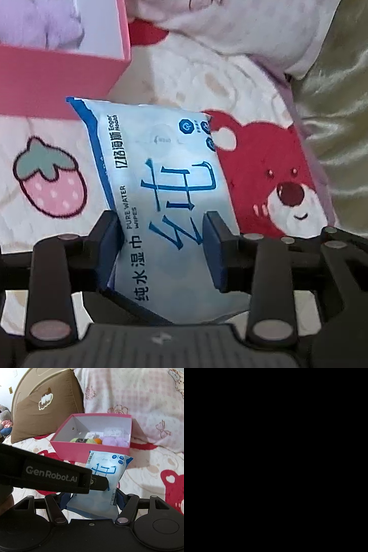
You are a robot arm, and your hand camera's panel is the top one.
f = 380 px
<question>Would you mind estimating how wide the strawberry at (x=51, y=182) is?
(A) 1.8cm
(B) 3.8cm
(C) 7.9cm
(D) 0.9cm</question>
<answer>(C) 7.9cm</answer>
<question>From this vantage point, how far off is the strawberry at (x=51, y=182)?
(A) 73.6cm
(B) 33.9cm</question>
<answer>(B) 33.9cm</answer>
